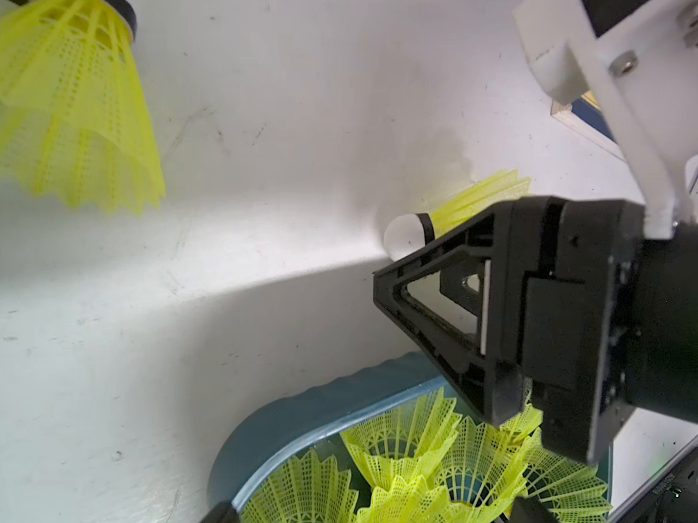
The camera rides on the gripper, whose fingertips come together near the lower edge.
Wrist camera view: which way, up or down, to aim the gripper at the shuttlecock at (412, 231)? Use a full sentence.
Going by the hand-eye camera, the hand must shift toward the shuttlecock at (412, 231) up.
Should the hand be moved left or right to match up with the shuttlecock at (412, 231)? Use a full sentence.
Relative to the end effector, the shuttlecock at (412, 231) falls on the right.
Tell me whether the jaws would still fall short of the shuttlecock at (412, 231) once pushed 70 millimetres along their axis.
yes
